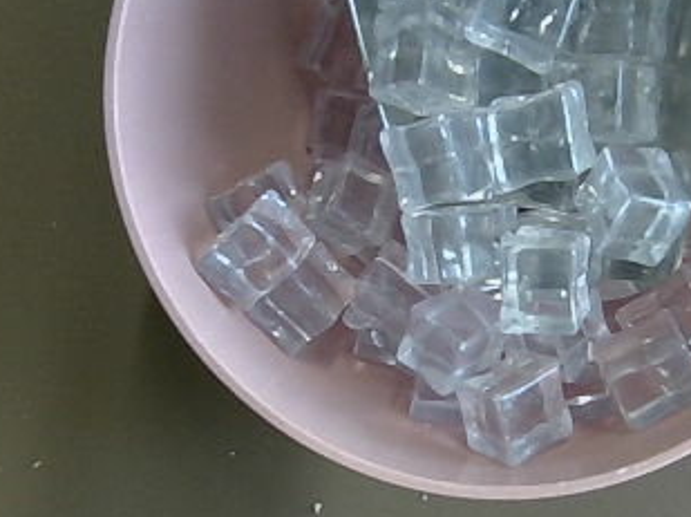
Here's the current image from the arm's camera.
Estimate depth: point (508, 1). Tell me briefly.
Looks like 27.1 cm.
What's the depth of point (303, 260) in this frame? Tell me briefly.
Approximately 29.6 cm.
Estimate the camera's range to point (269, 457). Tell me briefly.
About 36.3 cm from the camera.
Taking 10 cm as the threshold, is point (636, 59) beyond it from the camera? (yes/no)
Yes
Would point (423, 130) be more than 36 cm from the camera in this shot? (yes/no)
No
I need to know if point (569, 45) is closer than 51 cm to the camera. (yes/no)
Yes
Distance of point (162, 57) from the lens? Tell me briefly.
About 29.1 cm from the camera.
